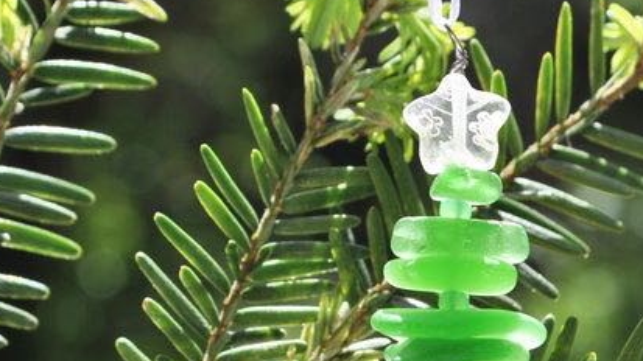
Input: To grasp the frosted glass star at (456, 125), what opening width is needed?
Output: It measures about 1.5 centimeters.
Input: Calculate the distance from the evergreen branch at (267, 226) to the frosted glass star at (456, 125).
Output: Looks like 3.8 centimeters.
